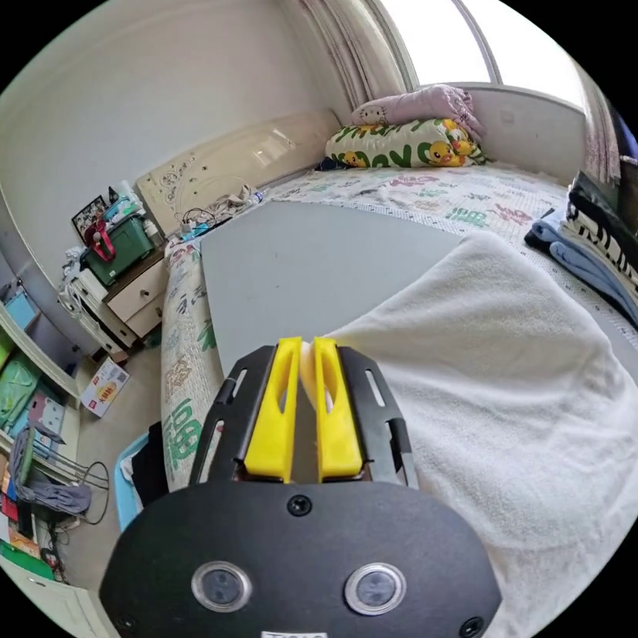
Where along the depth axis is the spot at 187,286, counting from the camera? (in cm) 72.7
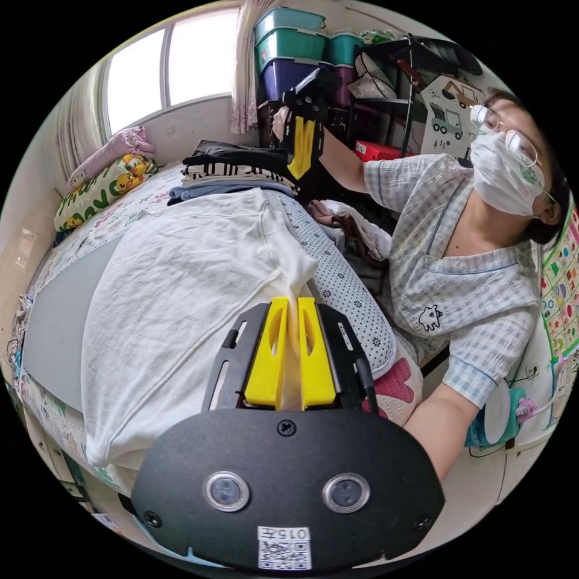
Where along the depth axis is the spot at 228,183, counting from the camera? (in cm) 52.3
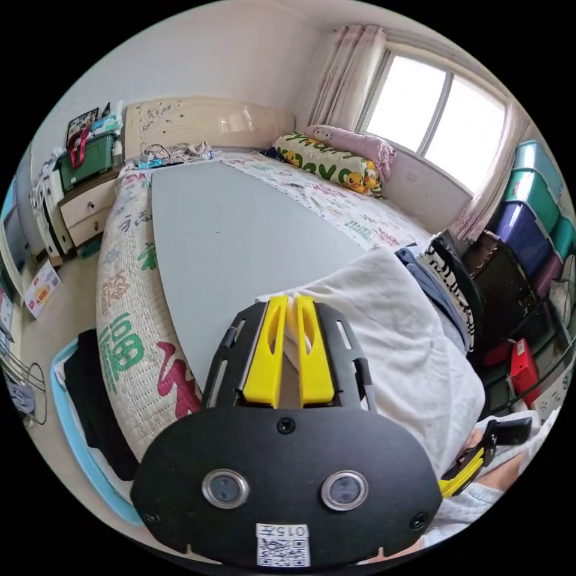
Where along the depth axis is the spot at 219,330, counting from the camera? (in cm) 23.4
